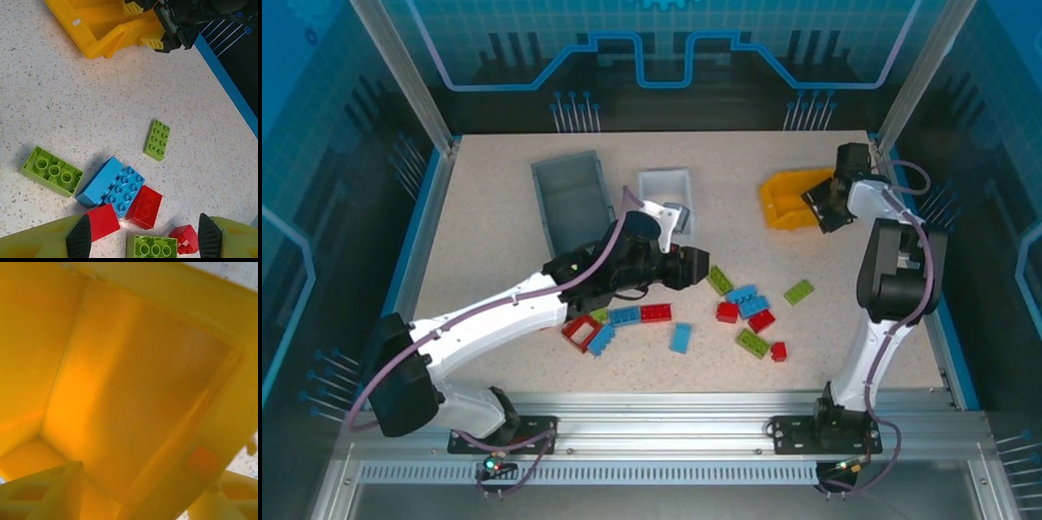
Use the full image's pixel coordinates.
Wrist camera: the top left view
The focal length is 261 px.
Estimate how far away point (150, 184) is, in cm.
38.3
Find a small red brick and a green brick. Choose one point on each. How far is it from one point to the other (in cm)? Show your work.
Small red brick: pixel (185, 239), depth ≈ 34.0 cm
Green brick: pixel (152, 249), depth ≈ 31.7 cm
Offset in the image plane ≈ 4.5 cm
Depth offset = 34.0 - 31.7 = 2.3 cm
Straight-line distance = √(offset in the image plane² + depth offset²) = √(4.5² + 2.3²) = 5.1 cm
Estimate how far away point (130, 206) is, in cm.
33.0
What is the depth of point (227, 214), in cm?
43.6
